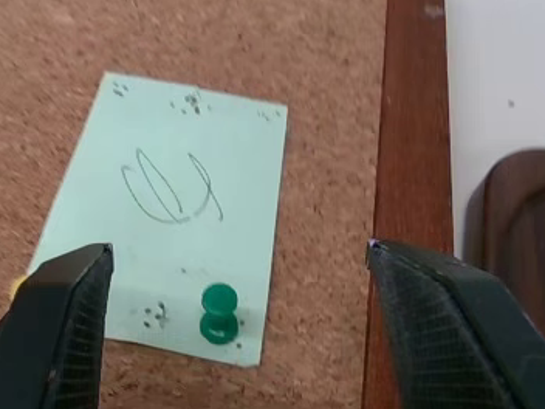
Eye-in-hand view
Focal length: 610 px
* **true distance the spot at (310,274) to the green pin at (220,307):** 25 millimetres
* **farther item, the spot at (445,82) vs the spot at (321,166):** the spot at (445,82)
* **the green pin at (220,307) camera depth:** 121 millimetres
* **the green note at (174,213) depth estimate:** 139 millimetres
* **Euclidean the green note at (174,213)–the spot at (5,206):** 39 millimetres
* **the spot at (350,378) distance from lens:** 123 millimetres
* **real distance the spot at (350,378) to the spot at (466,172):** 83 millimetres
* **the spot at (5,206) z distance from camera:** 132 millimetres
